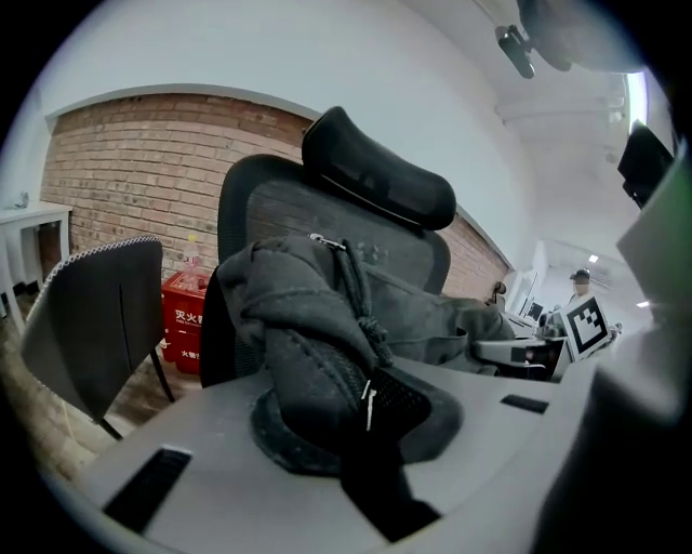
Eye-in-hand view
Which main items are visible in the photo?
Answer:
The photo shows a black backpack, a mesh office chair, a dark side chair, a red box, a white table and a brick wall.
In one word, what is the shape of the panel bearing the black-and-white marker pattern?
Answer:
Square
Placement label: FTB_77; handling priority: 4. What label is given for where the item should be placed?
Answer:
FTB_77
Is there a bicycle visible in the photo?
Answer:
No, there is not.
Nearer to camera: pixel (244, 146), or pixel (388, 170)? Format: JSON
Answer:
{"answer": "pixel (388, 170)"}
